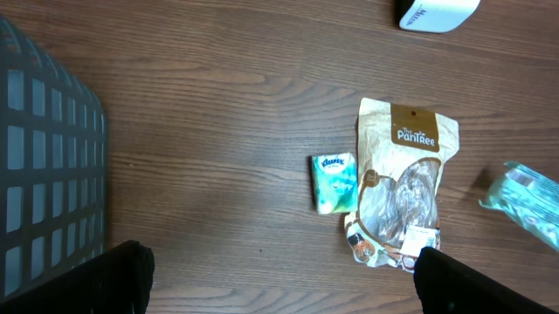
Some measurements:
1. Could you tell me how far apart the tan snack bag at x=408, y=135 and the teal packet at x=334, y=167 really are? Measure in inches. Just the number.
4.5
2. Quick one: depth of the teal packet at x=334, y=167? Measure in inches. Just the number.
14.2
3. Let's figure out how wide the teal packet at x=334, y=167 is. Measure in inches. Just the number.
2.1
